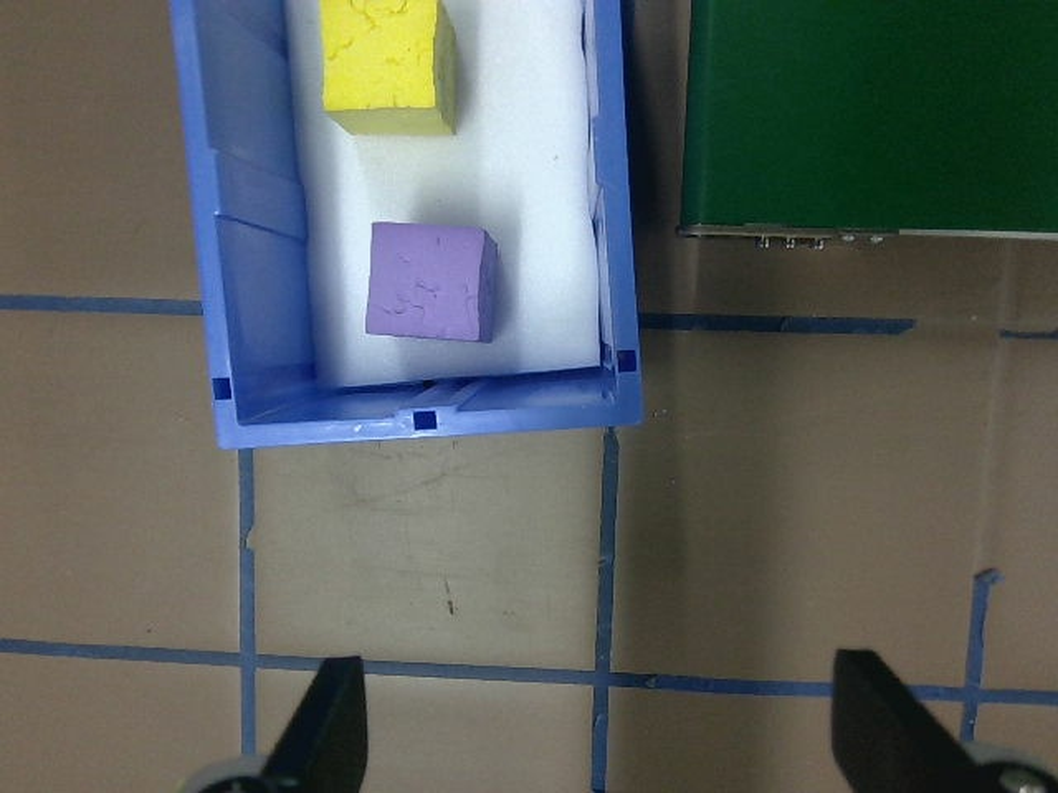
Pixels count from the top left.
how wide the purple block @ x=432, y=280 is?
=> 6.9 cm.
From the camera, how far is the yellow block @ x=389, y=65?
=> 38.2 cm.
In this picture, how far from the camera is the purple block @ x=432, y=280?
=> 39.2 cm.
